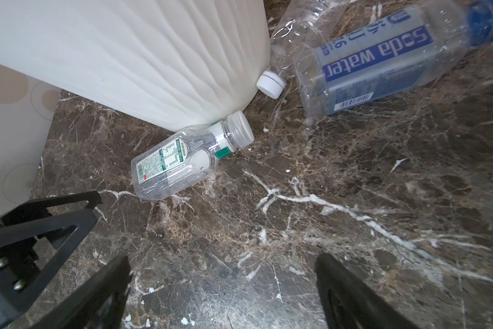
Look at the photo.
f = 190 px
If a robot sorting these two by position mixed up its rule and ordered them right-to-left instead of left-to-right, which comes first, the white-capped bottle seen at 180,161 or the white cap seen at 271,84?
=> The white cap
In a y-up frame laid over the photo, is the y component of the offset vector from the white-capped bottle seen at 180,161 toward the white cap seen at 271,84 positive or negative?
=> Positive
Suppose the white cap seen at 271,84 slid a tiny bit right within the picture. Would its on-screen distance from the white-capped bottle seen at 180,161 grow?
=> Yes
Leaving out the nearer of the blue-labelled bottle seen at 403,50 and the white cap seen at 271,84 to the camera, is the white cap seen at 271,84 the one left?
=> Yes
Would the white cap seen at 271,84 need a longer hook than the blue-labelled bottle seen at 403,50 to pull it in to the camera?
=> Yes
